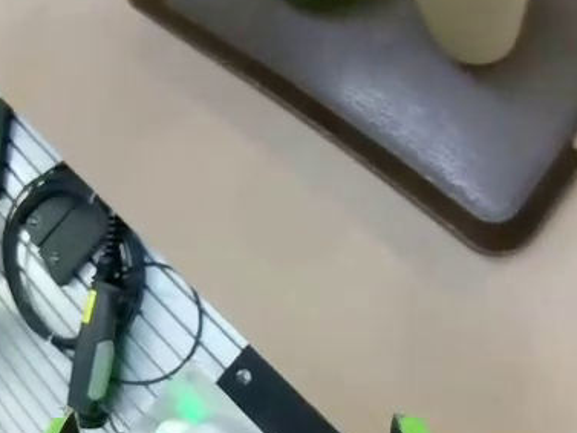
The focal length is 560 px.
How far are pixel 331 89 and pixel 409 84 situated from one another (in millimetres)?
58

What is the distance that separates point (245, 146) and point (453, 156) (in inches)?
6.27

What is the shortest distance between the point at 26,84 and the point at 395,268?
1.336 feet

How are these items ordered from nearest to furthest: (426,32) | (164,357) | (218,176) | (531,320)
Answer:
(531,320) < (426,32) < (218,176) < (164,357)

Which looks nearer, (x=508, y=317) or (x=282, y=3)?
(x=508, y=317)

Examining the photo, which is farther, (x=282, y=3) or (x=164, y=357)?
(x=164, y=357)

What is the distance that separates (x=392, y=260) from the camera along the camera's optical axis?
38.9 cm

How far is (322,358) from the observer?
39.9 centimetres

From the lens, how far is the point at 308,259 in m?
0.409

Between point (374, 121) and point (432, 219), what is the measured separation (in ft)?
0.270

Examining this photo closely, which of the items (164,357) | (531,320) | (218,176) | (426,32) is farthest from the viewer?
(164,357)

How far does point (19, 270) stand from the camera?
0.684 m

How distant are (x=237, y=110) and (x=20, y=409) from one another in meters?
0.534

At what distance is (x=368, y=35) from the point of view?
0.405m

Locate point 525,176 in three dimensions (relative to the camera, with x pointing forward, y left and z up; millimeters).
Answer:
(362, -164, 30)

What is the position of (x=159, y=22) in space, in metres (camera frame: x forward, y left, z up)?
(0.448, 0.106, 0.168)

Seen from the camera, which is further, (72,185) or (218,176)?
(72,185)

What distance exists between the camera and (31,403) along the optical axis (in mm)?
668

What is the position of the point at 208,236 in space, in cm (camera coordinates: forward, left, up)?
(43.7, 6.3, -1.5)

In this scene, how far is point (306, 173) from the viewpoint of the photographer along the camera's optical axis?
16.33 inches

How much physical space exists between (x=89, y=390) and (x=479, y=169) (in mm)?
476

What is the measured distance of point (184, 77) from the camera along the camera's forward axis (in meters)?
0.456

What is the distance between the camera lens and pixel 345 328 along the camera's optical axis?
0.396m
